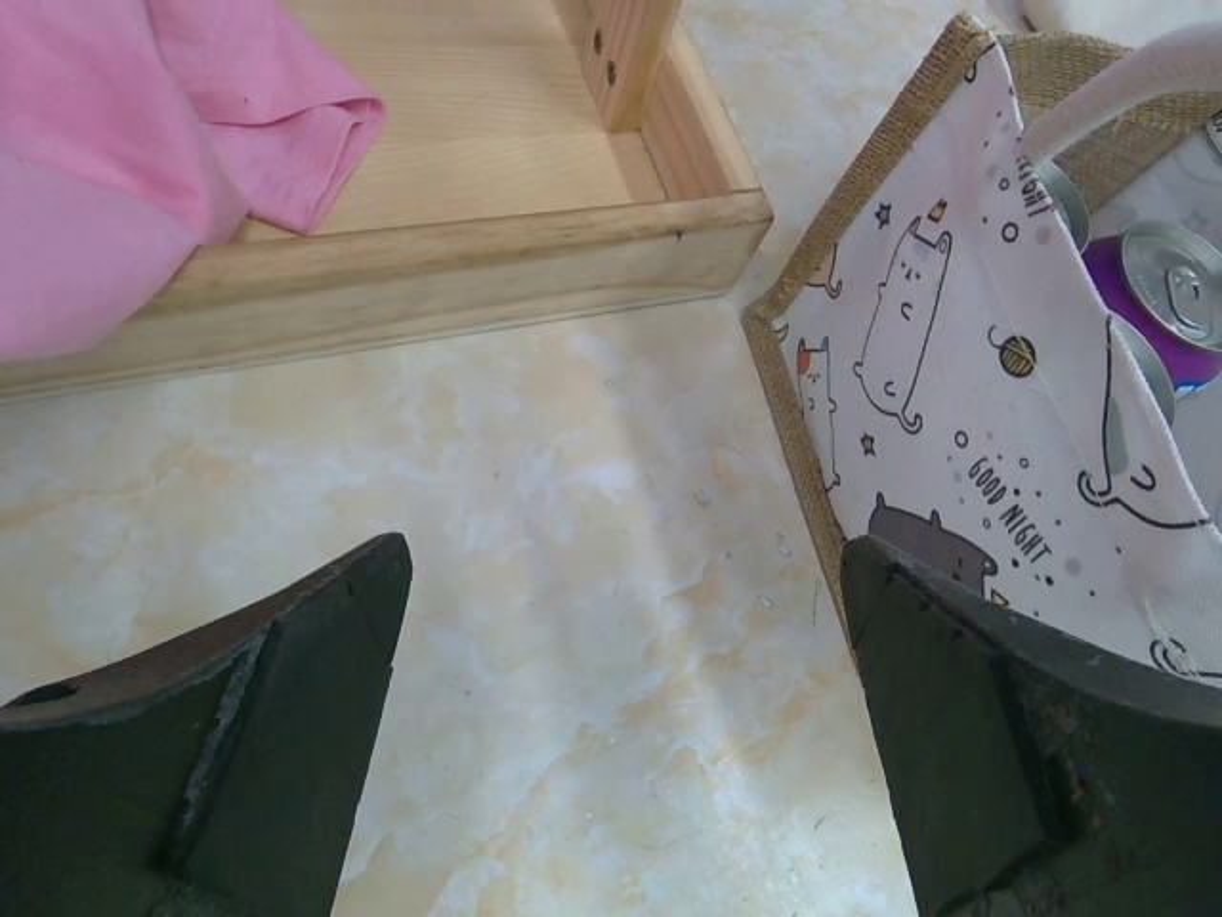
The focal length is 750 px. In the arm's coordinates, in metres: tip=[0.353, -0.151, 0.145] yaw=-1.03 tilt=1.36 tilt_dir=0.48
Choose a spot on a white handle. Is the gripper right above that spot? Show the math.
White handle: pixel (1180, 62)
Spot straight below the gripper: (545, 678)
Offset right in the image ≈ 0.068 m
Offset up in the image ≈ 0.056 m
Image right, in the arm's axes = (cos(yaw), sin(yaw)) = (cos(-1.03), sin(-1.03)) = (0.515, -0.857)
Image up, in the arm's axes = (-sin(yaw), cos(yaw)) = (0.857, 0.515)
Move = offset right · image right + offset up · image up = 0.068 · (0.515, -0.857) + 0.056 · (0.857, 0.515) = (0.083, -0.029) m
Goal = tip + move = (0.353, -0.151) + (0.083, -0.029) = (0.436, -0.180) m
Length of the move = √(0.083² + (-0.029)²) = 0.088 m
Lined up (within 0.02 m)? 0.088 ≥ 0.02, so no
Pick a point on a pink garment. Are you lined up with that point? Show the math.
Pink garment: pixel (163, 119)
Spot straight below the gripper: (545, 678)
Offset right in the image ≈ -0.143 m
Offset up in the image ≈ 0.158 m
Image right, in the arm's axes = (cos(yaw), sin(yaw)) = (cos(-1.03), sin(-1.03)) = (0.515, -0.857)
Image up, in the arm's axes = (-sin(yaw), cos(yaw)) = (0.857, 0.515)
Move = offset right · image right + offset up · image up = -0.143 · (0.515, -0.857) + 0.158 · (0.857, 0.515) = (0.062, 0.204) m
Goal = tip + move = (0.353, -0.151) + (0.062, 0.204) = (0.415, 0.053) m
Length of the move = √(0.062² + 0.204²) = 0.213 m
Lined up (within 0.02 m)? 0.213 ≥ 0.02, so no
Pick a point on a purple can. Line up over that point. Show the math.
Purple can: pixel (1156, 272)
Spot straight below the gripper: (545, 678)
Offset right in the image ≈ 0.188 m
Offset up in the image ≈ 0.120 m
Image right, in the arm's axes = (cos(yaw), sin(yaw)) = (cos(-1.03), sin(-1.03)) = (0.515, -0.857)
Image up, in the arm's axes = (-sin(yaw), cos(yaw)) = (0.857, 0.515)
Move = offset right · image right + offset up · image up = 0.188 · (0.515, -0.857) + 0.120 · (0.857, 0.515) = (0.200, -0.099) m
Goal = tip + move = (0.353, -0.151) + (0.200, -0.099) = (0.553, -0.250) m
Length of the move = √(0.200² + (-0.099)²) = 0.223 m
Lined up to begin with (within 0.02 m)? 0.223 ≥ 0.02, so no
